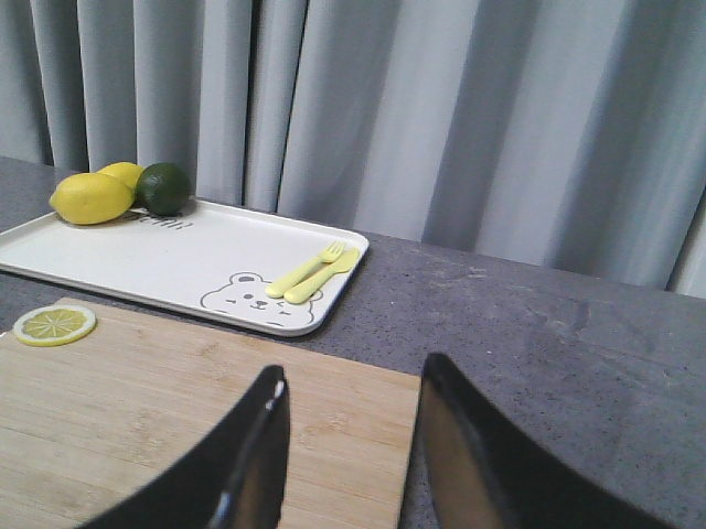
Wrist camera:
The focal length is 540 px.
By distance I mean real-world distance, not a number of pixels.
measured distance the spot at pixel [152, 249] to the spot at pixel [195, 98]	0.289 m
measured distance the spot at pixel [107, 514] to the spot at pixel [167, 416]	0.329 m
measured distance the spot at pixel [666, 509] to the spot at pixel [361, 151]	0.576 m
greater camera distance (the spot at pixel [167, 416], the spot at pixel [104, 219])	The spot at pixel [104, 219]
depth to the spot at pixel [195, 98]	0.806 m
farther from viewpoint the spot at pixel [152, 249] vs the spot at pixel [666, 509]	The spot at pixel [152, 249]
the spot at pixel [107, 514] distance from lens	0.065 m
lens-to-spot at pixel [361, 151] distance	0.803 m
